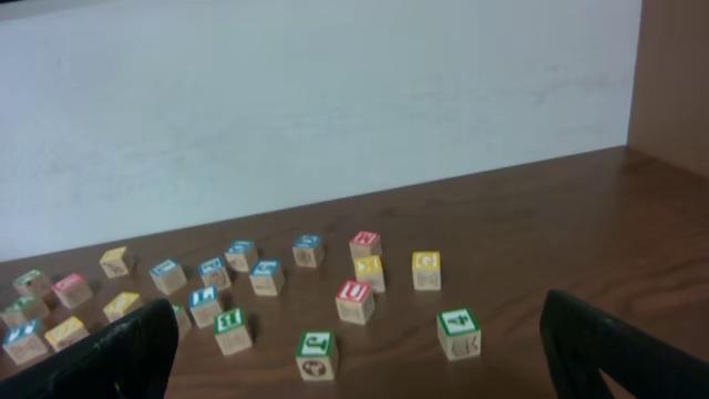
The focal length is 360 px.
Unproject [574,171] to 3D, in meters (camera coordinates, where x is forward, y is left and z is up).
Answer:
(0.606, -0.380, 0.044)

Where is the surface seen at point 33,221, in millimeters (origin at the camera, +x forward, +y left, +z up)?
(603, 537, -40)

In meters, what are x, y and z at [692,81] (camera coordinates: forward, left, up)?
(0.535, -0.513, 0.174)

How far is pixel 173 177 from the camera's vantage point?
0.595 metres

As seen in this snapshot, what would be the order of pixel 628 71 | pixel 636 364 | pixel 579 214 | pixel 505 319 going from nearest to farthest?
pixel 636 364 < pixel 505 319 < pixel 579 214 < pixel 628 71

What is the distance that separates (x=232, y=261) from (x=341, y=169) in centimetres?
23.9

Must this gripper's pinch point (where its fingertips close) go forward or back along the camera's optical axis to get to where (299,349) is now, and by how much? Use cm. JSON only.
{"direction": "forward", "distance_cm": 22.5}

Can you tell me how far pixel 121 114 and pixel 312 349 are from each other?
47.0cm

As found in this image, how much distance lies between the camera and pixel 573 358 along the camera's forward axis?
0.269ft

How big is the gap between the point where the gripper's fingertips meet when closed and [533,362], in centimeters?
28.5

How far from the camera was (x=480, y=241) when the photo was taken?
1.555 ft

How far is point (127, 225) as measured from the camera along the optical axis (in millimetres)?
623

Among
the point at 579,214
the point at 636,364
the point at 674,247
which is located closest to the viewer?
the point at 636,364

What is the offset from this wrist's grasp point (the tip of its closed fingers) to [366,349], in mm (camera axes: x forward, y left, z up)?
(252, -15, -112)

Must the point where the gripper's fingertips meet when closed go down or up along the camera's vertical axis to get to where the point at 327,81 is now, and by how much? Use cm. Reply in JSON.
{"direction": "up", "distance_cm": 21.4}

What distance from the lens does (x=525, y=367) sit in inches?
11.97

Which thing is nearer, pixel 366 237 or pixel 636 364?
pixel 636 364

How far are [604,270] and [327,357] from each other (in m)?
0.315

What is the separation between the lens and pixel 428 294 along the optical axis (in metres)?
0.400

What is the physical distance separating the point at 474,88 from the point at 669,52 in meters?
0.306

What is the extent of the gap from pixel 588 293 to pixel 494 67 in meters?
0.370

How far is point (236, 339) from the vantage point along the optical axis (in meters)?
0.361

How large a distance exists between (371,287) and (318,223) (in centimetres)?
19.4

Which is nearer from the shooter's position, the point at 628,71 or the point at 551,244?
the point at 551,244

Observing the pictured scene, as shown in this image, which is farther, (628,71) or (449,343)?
(628,71)

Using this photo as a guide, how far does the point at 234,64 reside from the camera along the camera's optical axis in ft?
1.745

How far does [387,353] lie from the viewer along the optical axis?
1.111 ft
